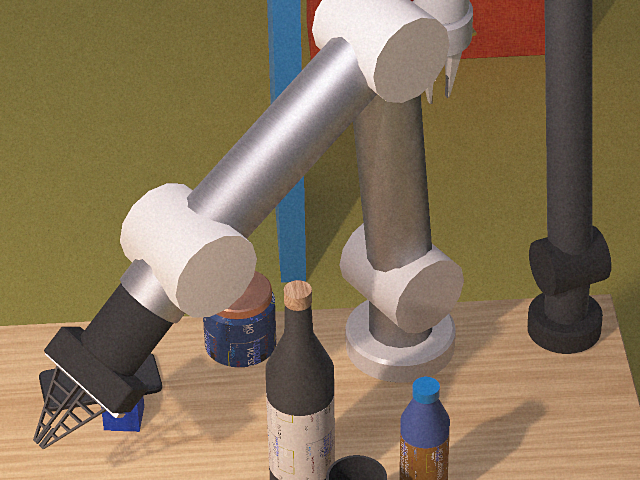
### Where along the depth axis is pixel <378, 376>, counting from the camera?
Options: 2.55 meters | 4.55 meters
2.55 meters

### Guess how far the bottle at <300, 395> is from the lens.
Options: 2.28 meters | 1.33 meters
2.28 meters

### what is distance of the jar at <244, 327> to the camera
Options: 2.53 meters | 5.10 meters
2.53 meters

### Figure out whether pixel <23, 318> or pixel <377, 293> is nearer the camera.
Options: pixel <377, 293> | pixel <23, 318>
pixel <377, 293>

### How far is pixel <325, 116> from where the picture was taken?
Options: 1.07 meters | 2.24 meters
2.24 meters

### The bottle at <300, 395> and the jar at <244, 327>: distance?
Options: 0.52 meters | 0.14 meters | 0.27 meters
0.27 meters

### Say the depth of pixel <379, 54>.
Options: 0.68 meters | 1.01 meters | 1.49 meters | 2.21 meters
2.21 meters

